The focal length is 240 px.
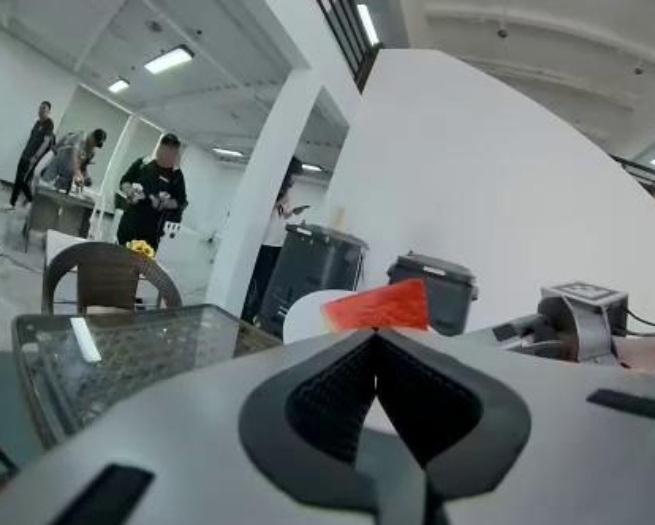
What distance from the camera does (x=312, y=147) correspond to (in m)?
4.021

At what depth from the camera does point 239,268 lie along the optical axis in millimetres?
1811

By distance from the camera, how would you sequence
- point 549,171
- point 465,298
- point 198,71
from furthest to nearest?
point 198,71, point 549,171, point 465,298

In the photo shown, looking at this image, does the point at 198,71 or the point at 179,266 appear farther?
the point at 179,266

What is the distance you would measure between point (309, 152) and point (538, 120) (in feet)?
12.042

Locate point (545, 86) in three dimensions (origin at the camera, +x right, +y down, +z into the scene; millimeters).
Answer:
(4981, -3955, 3128)

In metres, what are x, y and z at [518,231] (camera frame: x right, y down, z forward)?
(1.724, -0.218, 1.747)

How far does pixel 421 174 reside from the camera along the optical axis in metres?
2.115

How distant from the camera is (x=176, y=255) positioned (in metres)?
3.904

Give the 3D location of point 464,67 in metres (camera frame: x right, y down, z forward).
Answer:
(1.516, -2.219, 1.862)

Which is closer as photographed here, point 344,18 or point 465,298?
point 465,298

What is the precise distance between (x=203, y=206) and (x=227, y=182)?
2.853 feet

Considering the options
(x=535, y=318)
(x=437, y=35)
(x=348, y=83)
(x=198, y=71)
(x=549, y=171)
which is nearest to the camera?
(x=535, y=318)

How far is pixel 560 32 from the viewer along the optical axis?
5.809ft

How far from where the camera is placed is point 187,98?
3.133m

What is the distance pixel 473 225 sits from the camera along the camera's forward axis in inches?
75.69

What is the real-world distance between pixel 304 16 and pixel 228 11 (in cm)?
73.7

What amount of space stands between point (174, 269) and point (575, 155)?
553.4 centimetres

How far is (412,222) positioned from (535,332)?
84.85 inches

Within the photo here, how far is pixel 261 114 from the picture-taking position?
3.250 meters

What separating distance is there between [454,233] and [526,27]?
478.2 cm

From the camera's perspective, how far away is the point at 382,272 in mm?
2281

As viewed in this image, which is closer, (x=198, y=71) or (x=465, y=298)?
(x=465, y=298)
